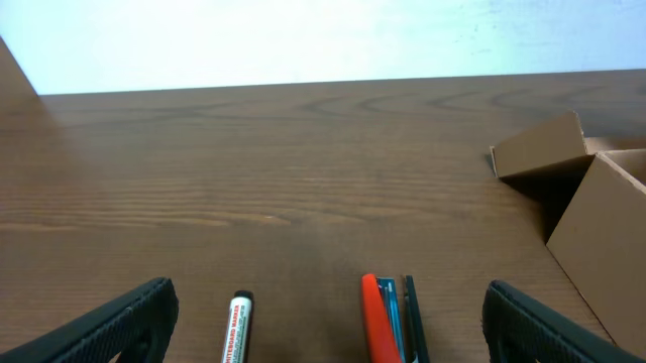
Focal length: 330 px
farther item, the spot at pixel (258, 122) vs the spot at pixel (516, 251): the spot at pixel (258, 122)
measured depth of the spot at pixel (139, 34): 54.0 centimetres
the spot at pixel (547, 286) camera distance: 26.0 centimetres
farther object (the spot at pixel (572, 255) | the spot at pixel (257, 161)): the spot at pixel (257, 161)
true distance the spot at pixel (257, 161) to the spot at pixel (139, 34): 33.9 centimetres
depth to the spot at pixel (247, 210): 34.6 centimetres
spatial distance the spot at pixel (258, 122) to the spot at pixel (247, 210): 18.9 centimetres
